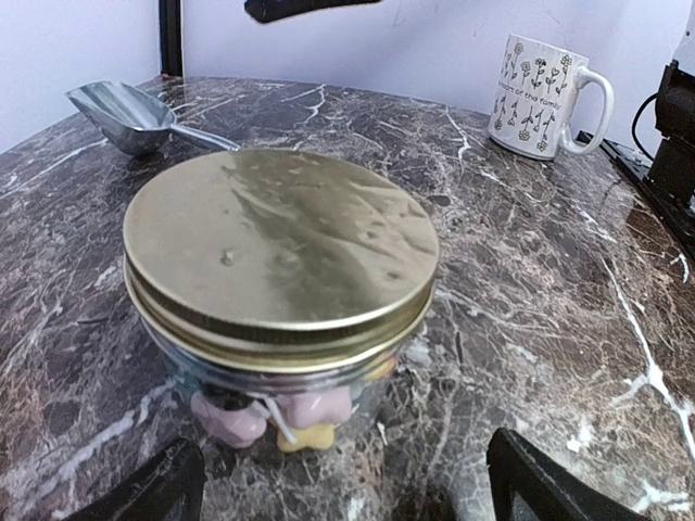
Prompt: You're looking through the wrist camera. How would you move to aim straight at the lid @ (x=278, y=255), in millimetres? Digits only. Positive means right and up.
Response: [-15, +56]

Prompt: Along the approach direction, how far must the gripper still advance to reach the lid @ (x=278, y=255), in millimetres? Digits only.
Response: 9

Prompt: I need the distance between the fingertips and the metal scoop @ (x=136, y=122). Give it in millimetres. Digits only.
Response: 284

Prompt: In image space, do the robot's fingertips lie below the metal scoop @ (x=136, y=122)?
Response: yes

